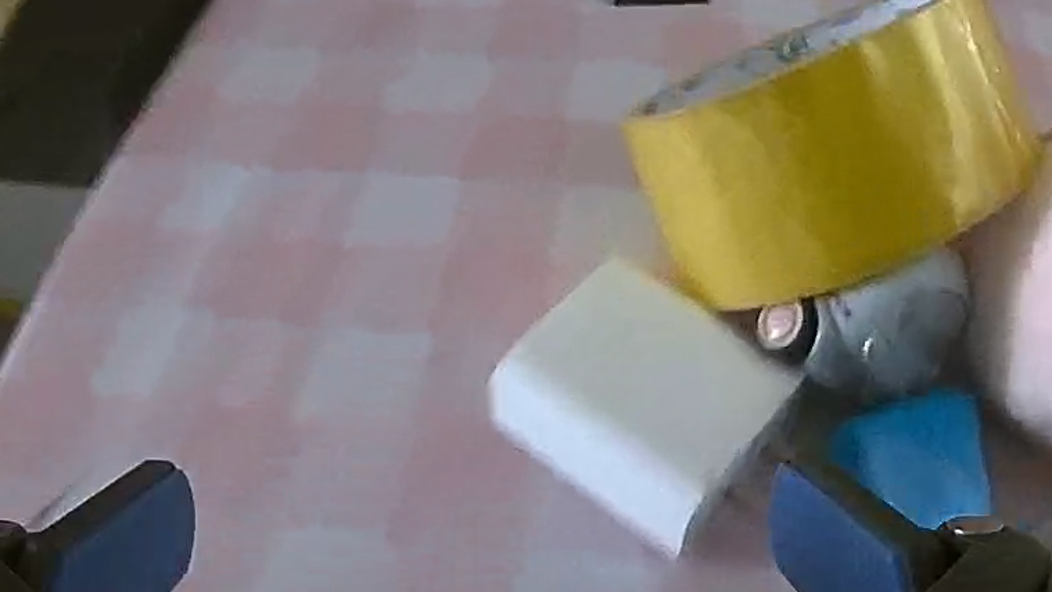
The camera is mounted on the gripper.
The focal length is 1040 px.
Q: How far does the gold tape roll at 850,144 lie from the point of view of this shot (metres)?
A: 0.186 metres.
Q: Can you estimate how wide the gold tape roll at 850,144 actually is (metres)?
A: 0.050 metres.
